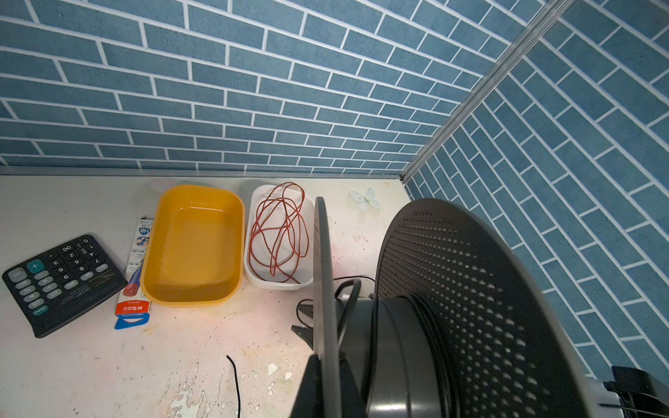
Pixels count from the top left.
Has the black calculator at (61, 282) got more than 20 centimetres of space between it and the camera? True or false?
true
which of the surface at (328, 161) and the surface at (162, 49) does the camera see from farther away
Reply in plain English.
Probably the surface at (328, 161).
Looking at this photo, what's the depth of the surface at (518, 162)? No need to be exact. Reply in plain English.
About 65 centimetres from the camera.
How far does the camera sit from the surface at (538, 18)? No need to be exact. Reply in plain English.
Approximately 57 centimetres.
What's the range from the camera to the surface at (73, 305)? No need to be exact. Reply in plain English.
Close to 38 centimetres.
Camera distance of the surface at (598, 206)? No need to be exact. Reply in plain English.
About 53 centimetres from the camera.
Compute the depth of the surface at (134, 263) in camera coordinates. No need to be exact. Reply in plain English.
45 centimetres, roughly.
